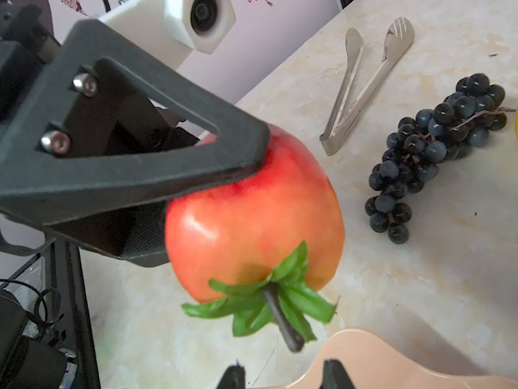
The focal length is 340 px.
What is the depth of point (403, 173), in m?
0.32
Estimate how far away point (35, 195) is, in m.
0.10
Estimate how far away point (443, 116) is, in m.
0.30
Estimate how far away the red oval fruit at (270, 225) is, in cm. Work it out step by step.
True size ~ 5.4 cm
Edges: (187, 290), (328, 180)
Size in the image = sqrt((328 - 187)**2 + (290 - 180)**2) = 179 px
Depth = focal length * true size / size in the image = 340 * 5.4 / 179 = 10.3 cm
